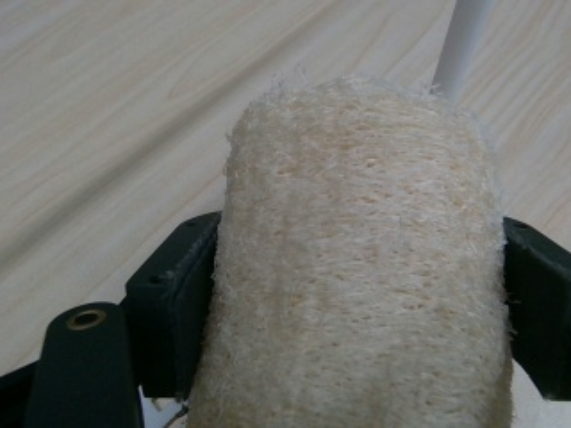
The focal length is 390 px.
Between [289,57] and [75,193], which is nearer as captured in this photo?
[75,193]

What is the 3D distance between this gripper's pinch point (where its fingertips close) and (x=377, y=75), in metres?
0.100

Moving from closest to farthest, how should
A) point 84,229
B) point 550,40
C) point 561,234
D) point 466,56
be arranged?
point 466,56 < point 561,234 < point 84,229 < point 550,40

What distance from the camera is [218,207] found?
155mm

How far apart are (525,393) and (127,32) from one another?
23.2 cm

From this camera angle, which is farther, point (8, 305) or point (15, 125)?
point (15, 125)

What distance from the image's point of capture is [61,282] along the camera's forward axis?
148mm

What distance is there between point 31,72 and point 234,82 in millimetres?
102

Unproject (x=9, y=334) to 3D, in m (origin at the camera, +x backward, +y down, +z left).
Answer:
(-0.141, 0.042, 0.095)

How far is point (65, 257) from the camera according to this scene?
0.152m

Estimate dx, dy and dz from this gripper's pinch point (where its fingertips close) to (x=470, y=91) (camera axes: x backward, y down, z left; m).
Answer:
(-0.056, -0.063, -0.065)

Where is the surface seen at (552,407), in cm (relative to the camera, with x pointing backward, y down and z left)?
(-10.2, 5.4, -7.4)

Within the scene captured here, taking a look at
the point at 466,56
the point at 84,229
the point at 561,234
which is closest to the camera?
the point at 466,56

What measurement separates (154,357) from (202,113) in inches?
5.15

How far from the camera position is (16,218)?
0.531 feet

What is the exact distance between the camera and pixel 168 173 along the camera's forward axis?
0.164 m

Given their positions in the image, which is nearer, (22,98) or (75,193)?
(75,193)

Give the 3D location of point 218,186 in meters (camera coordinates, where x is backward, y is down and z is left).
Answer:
(-0.159, -0.011, 0.027)

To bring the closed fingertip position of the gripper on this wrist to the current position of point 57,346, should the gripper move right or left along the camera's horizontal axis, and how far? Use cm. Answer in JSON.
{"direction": "left", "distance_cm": 5.2}

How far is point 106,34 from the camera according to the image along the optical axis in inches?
8.13

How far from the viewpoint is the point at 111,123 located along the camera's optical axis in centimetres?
18.0

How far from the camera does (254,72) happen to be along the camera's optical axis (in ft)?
0.609

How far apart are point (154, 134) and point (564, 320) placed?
0.532 feet

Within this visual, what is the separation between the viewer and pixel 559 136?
0.154 meters

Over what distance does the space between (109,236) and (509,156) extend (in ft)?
0.534

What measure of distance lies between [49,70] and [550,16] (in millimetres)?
252

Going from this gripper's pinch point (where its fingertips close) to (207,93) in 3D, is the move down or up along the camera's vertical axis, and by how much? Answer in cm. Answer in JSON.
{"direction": "up", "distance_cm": 6.3}
